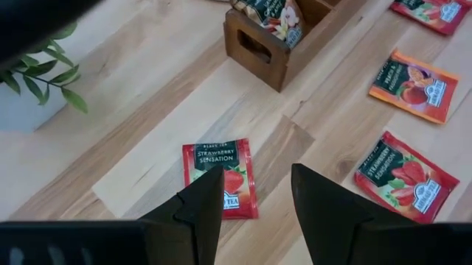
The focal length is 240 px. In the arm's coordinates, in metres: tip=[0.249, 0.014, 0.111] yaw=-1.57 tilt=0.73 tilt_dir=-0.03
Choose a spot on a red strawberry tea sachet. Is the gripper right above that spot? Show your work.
Red strawberry tea sachet: pixel (234, 179)
Where the gripper would land: (246, 202)
Offset right in the image: about -0.010 m
Offset up in the image: about 0.020 m
Image right, in the arm's axes = (cos(yaw), sin(yaw)) = (cos(-1.57), sin(-1.57)) = (0.001, -1.000)
Image up, in the arm's axes = (-sin(yaw), cos(yaw)) = (1.000, 0.001)
Move = offset right * image right + offset up * image up = -0.010 * (0.001, -1.000) + 0.020 * (1.000, 0.001) = (0.020, 0.010) m
Goal = tip + move = (0.249, 0.014) + (0.020, 0.010) = (0.269, 0.024) m
Length of the move = sqrt(0.020^2 + 0.010^2) = 0.022 m
Lined up (within 0.02 m)? 0.022 >= 0.02, so no
